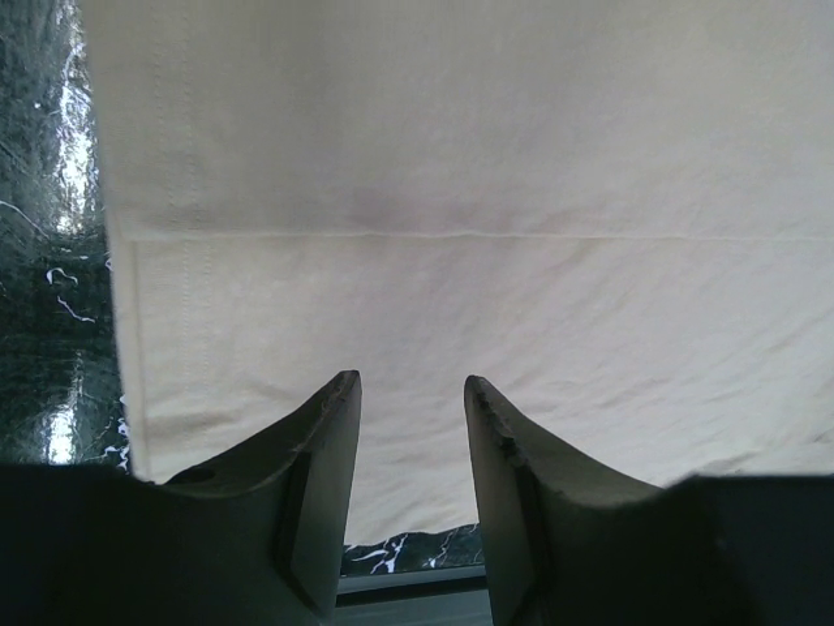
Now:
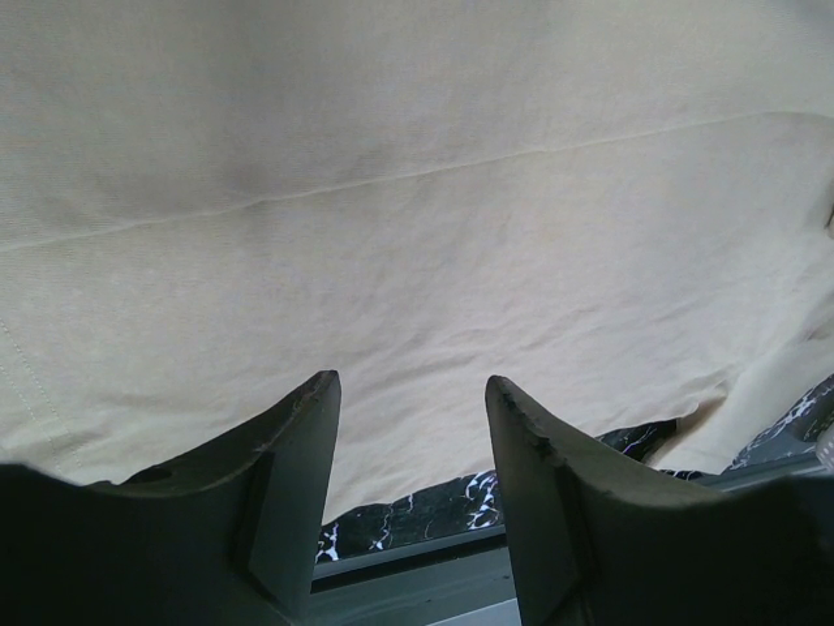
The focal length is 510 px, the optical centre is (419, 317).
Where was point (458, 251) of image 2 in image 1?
[582, 309]
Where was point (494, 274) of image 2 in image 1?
[601, 335]
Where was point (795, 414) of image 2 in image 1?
hidden
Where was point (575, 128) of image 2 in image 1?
[706, 224]
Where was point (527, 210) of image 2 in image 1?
[646, 285]
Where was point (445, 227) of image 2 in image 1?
[581, 287]
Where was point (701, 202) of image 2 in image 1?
[774, 304]
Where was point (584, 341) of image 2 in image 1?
[646, 408]
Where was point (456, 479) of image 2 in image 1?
hidden
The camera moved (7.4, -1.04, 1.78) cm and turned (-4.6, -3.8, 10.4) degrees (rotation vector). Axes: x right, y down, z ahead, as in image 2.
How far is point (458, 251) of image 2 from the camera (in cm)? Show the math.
In image 1: (582, 309)
Lens distortion: small
With the camera's turn undone = (582, 309) rotated by (4.6, 3.8, -10.4) degrees = (613, 234)
Parallax in x = 613 − 458 = 155 px
Pixels from centre = 613 − 419 = 194 px
Depth = (focal length × move right − pixels from centre × move ahead) ÷ parallax = (510 × 7.4 − 194 × 1.78) ÷ 155 = (3774 − 345.32) ÷ 155 = 3428.68 ÷ 155 = 22.1 cm
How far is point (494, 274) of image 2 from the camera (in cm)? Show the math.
In image 1: (601, 335)
Lens distortion: small
With the camera's turn undone = (601, 335) rotated by (4.6, 3.8, -10.4) degrees = (637, 257)
Parallax in x = 637 − 494 = 143 px
Pixels from centre = 637 − 419 = 218 px
Depth = (focal length × move right − pixels from centre × move ahead) ÷ parallax = (510 × 7.4 − 218 × 1.78) ÷ 143 = (3774 − 388.04) ÷ 143 = 3385.96 ÷ 143 = 23.7 cm
